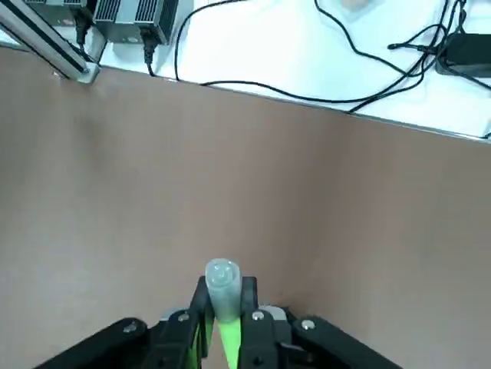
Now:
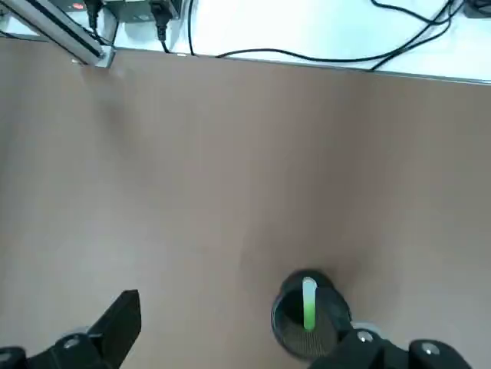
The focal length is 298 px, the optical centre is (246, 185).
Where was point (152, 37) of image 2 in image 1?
[138, 59]
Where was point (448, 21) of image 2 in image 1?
[421, 75]
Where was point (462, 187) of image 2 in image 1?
[431, 233]
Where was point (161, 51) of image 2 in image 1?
[146, 73]
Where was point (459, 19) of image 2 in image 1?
[431, 74]
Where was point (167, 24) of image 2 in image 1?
[155, 48]
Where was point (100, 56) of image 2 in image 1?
[84, 72]
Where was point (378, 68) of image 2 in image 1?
[355, 111]
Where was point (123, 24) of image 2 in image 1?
[111, 44]
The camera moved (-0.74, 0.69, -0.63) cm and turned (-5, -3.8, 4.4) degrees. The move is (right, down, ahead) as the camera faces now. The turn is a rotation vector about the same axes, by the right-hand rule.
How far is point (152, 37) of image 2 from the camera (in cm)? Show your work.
Same point in image 1: (138, 59)
Lens distortion: small
With the camera's turn undone = (138, 59) rotated by (5, 3.8, -4.4) degrees = (146, 39)
Disparity in x = 146 − 152 = -6 px, too small to triangulate
Estimated depth ≈ 53.6 cm
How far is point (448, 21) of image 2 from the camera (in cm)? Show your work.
Same point in image 1: (421, 75)
Lens distortion: small
With the camera's turn undone = (421, 75) rotated by (5, 3.8, -4.4) degrees = (446, 24)
Disparity in y = 24 − 21 = 3 px, too small to triangulate
Estimated depth ≈ 44.2 cm
